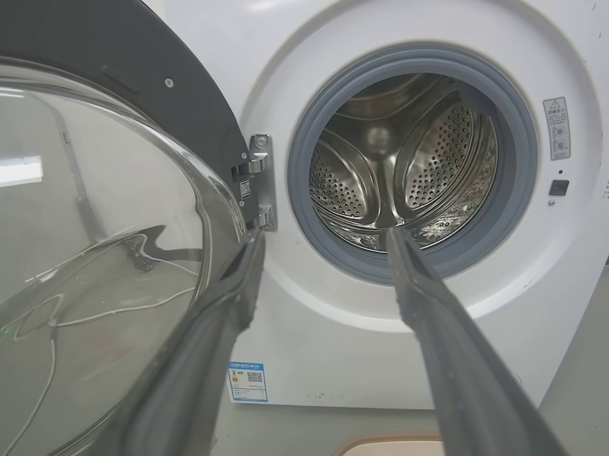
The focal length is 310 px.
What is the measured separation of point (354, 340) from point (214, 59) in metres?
0.467

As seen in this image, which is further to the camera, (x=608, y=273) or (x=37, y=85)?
(x=608, y=273)

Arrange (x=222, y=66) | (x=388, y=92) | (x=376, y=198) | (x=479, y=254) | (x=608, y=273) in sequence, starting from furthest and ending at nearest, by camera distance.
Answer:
(x=608, y=273)
(x=376, y=198)
(x=388, y=92)
(x=479, y=254)
(x=222, y=66)

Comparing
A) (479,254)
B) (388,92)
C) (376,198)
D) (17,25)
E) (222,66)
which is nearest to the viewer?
(17,25)

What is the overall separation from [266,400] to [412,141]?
26.39 inches

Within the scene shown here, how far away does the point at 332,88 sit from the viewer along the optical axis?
383mm

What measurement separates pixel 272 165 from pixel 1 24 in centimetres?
28.7

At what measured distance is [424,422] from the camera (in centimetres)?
59.6

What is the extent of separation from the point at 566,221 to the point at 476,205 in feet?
0.404

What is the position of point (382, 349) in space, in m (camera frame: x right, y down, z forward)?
(0.135, 0.213, 0.535)

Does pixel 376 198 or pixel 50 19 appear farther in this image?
pixel 376 198

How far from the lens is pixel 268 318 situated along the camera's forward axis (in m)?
0.531

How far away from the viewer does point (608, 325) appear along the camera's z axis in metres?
0.782

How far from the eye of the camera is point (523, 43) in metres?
0.328

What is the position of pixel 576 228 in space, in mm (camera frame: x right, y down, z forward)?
(387, 1, 402)

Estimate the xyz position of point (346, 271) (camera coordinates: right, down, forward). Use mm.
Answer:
(67, 70, 497)

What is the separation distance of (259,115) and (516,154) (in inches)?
13.66

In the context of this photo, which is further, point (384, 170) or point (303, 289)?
point (384, 170)

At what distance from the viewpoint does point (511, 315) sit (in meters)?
0.473

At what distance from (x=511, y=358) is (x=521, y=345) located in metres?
0.032

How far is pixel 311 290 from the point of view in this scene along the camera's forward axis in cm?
51.9

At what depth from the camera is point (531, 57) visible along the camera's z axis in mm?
333

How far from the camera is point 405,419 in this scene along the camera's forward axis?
1.980 ft
